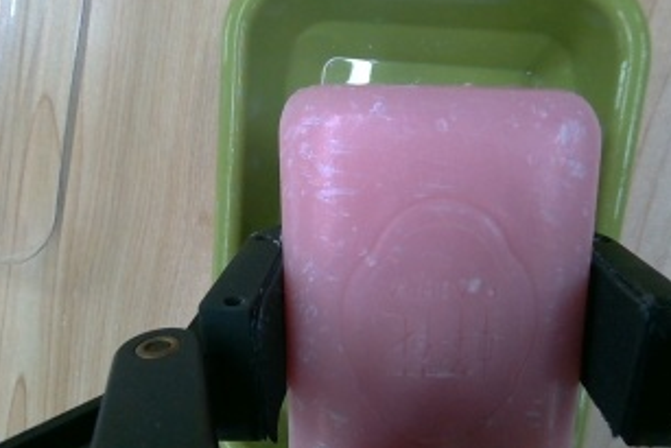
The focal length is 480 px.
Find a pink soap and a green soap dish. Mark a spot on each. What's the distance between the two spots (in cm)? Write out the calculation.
Pink soap: at (440, 175), depth ≈ 6.6 cm
Green soap dish: at (527, 40), depth ≈ 11.3 cm
Offset across the image ≈ 4.9 cm
Depth offset = 11.3 − 6.6 = 4.7 cm
Distance = √(offset across the image² + depth offset²) = √(4.9² + 4.7²) = 6.8 cm
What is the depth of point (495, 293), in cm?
6.9
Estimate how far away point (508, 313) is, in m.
0.070
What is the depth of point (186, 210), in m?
0.152
